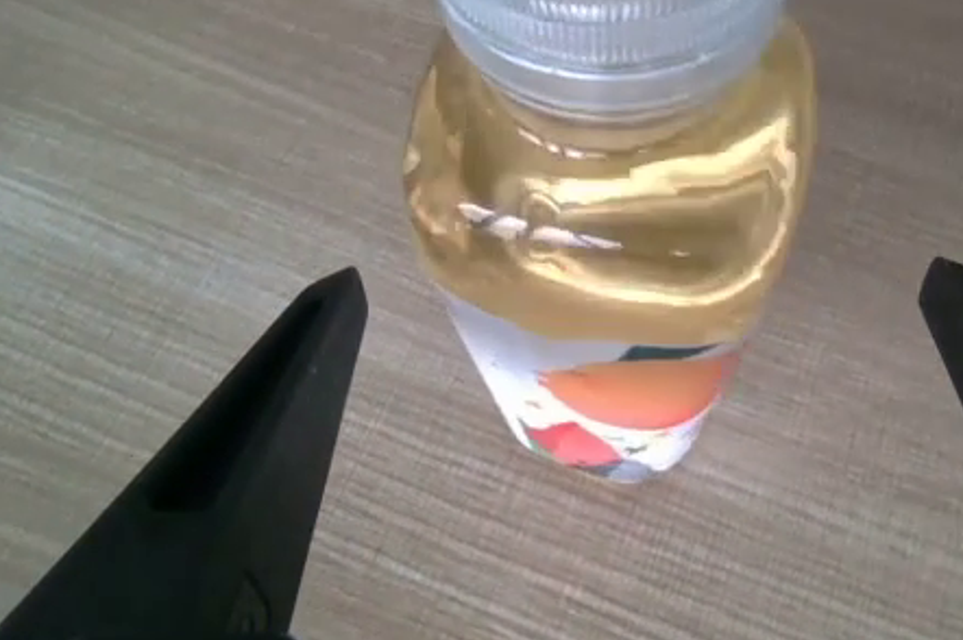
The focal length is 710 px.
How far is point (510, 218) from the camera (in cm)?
9.5
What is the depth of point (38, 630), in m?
0.061
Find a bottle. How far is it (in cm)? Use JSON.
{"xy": [608, 160], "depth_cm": 8.7}
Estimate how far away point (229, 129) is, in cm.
26.8
